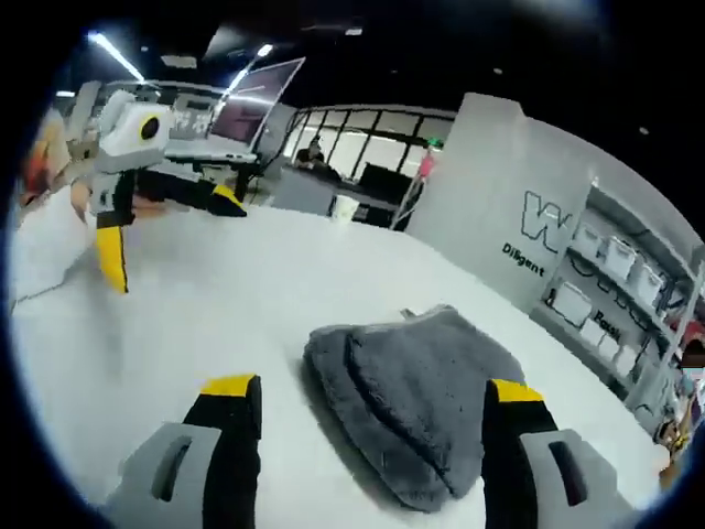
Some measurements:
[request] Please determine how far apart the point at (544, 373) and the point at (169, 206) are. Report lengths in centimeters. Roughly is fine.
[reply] 87
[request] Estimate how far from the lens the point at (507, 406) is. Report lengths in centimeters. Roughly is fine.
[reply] 7
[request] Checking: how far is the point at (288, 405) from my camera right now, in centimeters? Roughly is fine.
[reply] 15
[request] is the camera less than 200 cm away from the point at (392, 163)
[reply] no
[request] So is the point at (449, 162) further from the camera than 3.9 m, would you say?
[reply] no
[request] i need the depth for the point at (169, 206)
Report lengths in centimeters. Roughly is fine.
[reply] 34
